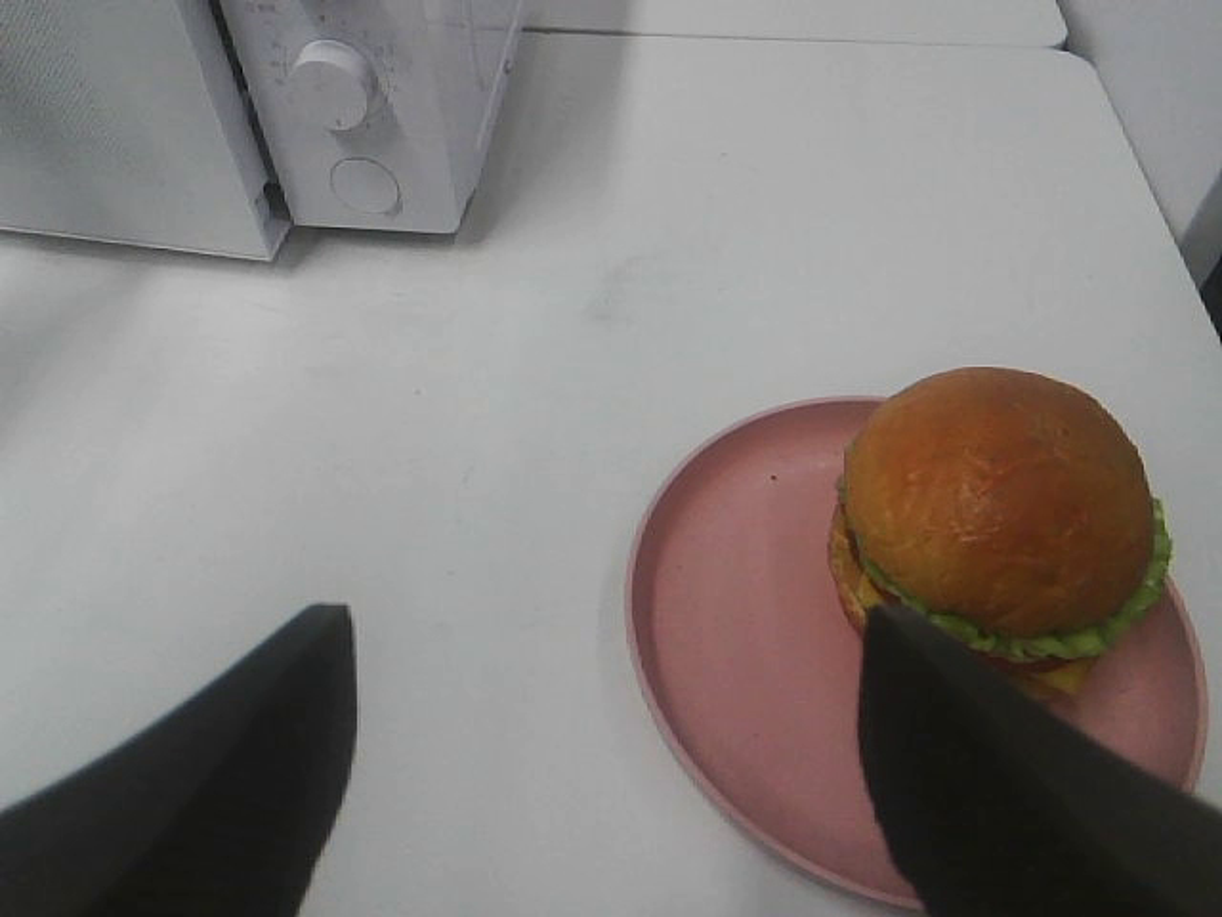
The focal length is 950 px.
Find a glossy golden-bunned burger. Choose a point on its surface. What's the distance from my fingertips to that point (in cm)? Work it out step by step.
Where the fingertips would meet: pixel (613, 670), depth ≈ 12.0 cm
Glossy golden-bunned burger: pixel (995, 526), depth ≈ 27.8 cm
Forward = object depth - fingertip depth = 27.8 - 12.0 = 15.8 cm
Right of the fingertips ≈ 11.1 cm
Down from the fingertips ≈ -0.1 cm
Straight-line distance = sqrt(forward^2 + right^2 + down^2) = sqrt(15.8^2 + 11.1^2 + (-0.1)^2) = 19.3 cm
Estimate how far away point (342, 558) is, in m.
0.407
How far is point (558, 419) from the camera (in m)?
0.454
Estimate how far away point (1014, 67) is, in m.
0.649
